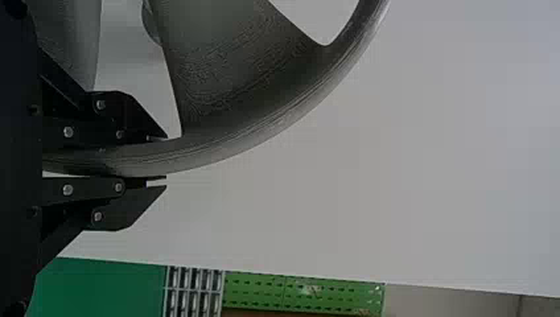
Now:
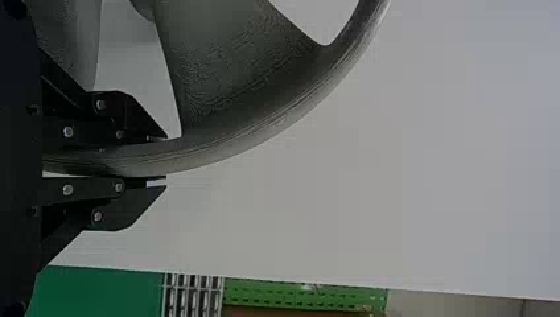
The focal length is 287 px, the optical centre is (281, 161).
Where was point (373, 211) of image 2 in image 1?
[360, 211]
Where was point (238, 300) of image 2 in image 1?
[237, 303]
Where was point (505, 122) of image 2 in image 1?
[479, 130]
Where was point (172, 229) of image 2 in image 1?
[179, 226]
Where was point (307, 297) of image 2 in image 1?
[304, 301]
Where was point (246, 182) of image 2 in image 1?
[245, 184]
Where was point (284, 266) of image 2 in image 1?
[280, 260]
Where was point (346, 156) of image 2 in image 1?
[336, 161]
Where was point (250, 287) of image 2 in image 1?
[249, 290]
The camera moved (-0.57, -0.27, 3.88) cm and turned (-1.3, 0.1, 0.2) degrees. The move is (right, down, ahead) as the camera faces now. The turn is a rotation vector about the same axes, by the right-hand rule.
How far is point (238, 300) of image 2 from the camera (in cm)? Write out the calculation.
Match in image 1: (237, 303)
Lens distortion: small
With the camera's turn undone = (237, 303) rotated by (1.3, -0.1, -0.2) degrees = (237, 295)
Parallax in y = 295 − 300 = -5 px, too small to triangulate
Depth ≈ 126.5 cm
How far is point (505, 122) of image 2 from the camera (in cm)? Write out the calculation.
Match in image 1: (479, 130)
Lens distortion: small
With the camera's turn undone = (479, 130) rotated by (1.3, -0.1, -0.2) degrees = (479, 123)
Parallax in x = 479 − 505 = -26 px
Pixels from centre = 479 − 281 = 198 px
Depth = (focal length × move right − pixels from centre × move ahead) ÷ parallax = (287 × (-0.57) − 198 × 3.88) ÷ (-26) = (-163.59 − 768.24) ÷ (-26) = -931.83 ÷ (-26) = 35.8 cm
